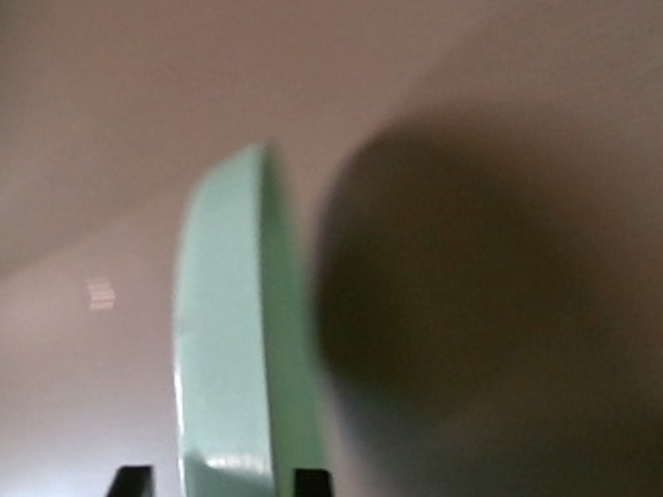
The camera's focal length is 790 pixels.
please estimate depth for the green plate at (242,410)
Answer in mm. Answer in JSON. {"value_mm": 174}
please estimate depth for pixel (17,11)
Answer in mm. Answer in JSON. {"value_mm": 515}
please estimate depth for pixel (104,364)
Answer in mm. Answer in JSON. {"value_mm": 556}
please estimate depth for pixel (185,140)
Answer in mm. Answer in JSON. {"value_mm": 369}
